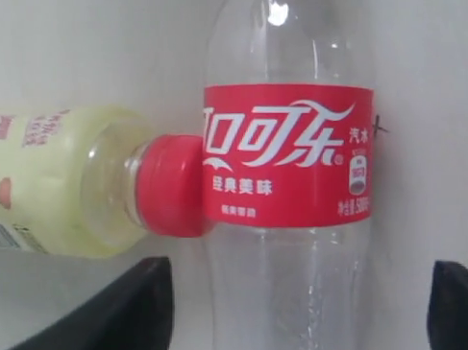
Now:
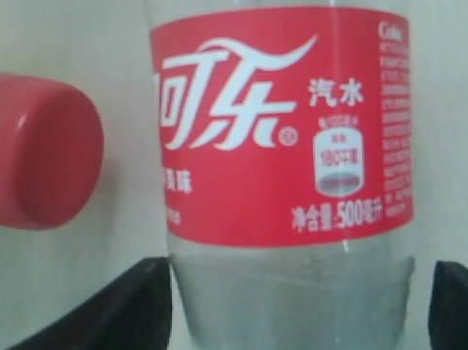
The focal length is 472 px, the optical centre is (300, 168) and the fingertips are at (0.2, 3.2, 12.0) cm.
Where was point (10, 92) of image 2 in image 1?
[173, 147]
